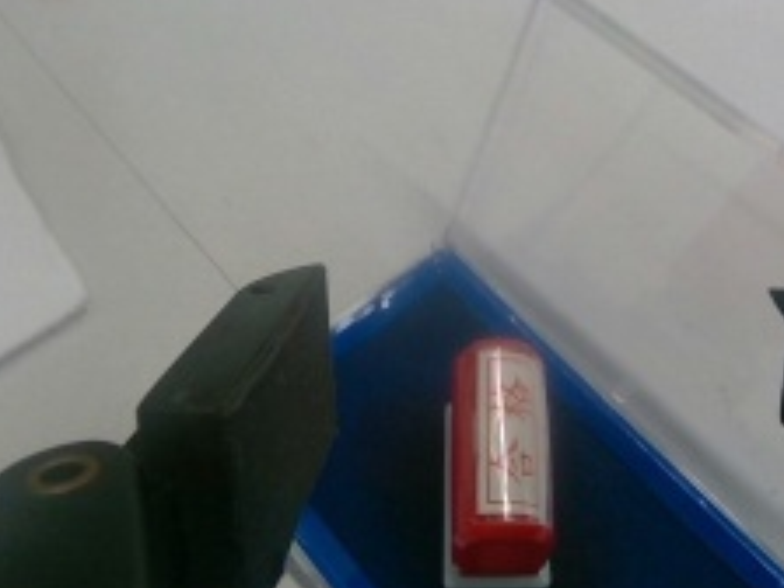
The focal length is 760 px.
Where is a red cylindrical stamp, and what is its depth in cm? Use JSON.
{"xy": [502, 407], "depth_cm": 14.8}
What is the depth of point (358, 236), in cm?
24.8
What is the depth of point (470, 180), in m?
0.261
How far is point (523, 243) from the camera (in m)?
0.248
